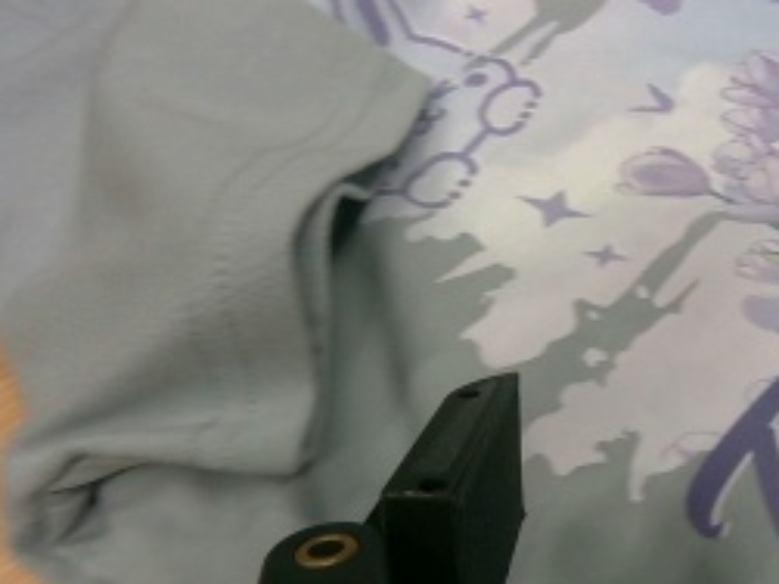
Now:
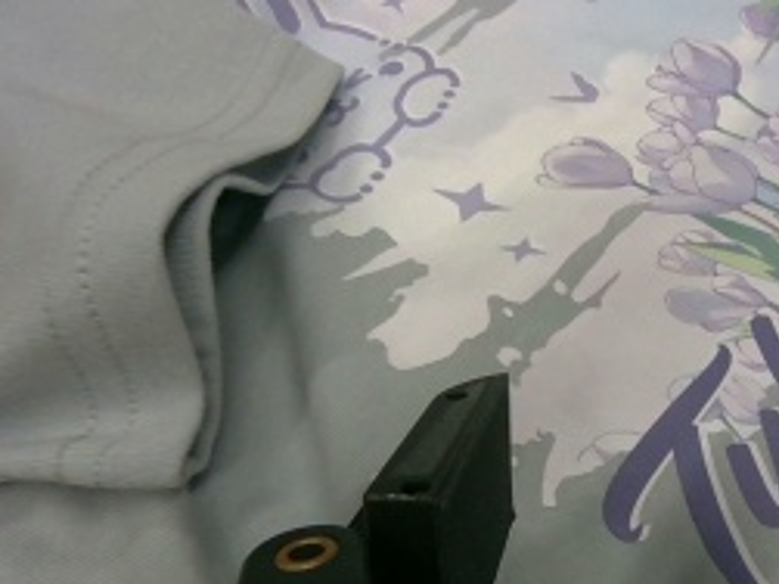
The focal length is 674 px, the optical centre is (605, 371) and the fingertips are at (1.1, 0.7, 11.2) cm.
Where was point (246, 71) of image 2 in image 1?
[346, 83]
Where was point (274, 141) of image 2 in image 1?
[377, 151]
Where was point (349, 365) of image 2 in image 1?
[445, 362]
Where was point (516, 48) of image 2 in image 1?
[595, 60]
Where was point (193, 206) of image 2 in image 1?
[316, 213]
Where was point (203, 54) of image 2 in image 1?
[307, 67]
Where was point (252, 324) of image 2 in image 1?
[351, 323]
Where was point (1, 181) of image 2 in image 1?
[142, 188]
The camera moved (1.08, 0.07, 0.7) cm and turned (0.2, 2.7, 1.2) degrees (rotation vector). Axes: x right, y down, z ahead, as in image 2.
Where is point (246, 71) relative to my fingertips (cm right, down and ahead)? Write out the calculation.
Same point in image 1: (346, 83)
Lens distortion: small
With the camera's turn undone = (346, 83) rotated by (-0.2, -2.7, -1.2) degrees = (303, 86)
Disparity in x = 303 - 246 = 57 px
Pixels from centre = 303 - 605 = -302 px
Depth = (focal length * move right - pixels from centre * move ahead) / disparity = (674 * 1.08 - (-302) * 0.7) / 57 = (727.92 - (-211.4)) / 57 = 939.32 / 57 = 16.5 cm
Right of the camera = (x - centre x) * depth / focal length = (246 - 605) * 16.5 / 674 = -8.8 cm
Down from the camera = (y - centre y) * depth / focal length = (71 - 371) * 16.5 / 674 = -7.3 cm
Offset = (right, down, depth) - fingertips = (-8.8, -7.3, 16.5) - (1.1, 0.7, 11.2) = (-9.9, -8.0, 5.3) cm
Between the fingers? no
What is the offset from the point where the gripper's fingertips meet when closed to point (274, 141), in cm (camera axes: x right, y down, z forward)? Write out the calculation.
Same point in image 1: (377, 151)
Lens distortion: small
With the camera's turn undone = (377, 151) rotated by (-0.2, -2.7, -1.2) degrees = (337, 155)
Disparity in x = 337 - 274 = 63 px
Pixels from centre = 337 - 605 = -268 px
Depth = (focal length * move right - pixels from centre * move ahead) / disparity = (674 * 1.08 - (-268) * 0.7) / 63 = (727.92 - (-187.6)) / 63 = 915.52 / 63 = 14.5 cm
Right of the camera = (x - centre x) * depth / focal length = (274 - 605) * 14.5 / 674 = -7.1 cm
Down from the camera = (y - centre y) * depth / focal length = (141 - 371) * 14.5 / 674 = -4.9 cm
Offset = (right, down, depth) - fingertips = (-7.1, -4.9, 14.5) - (1.1, 0.7, 11.2) = (-8.2, -5.6, 3.3) cm
Between the fingers? no
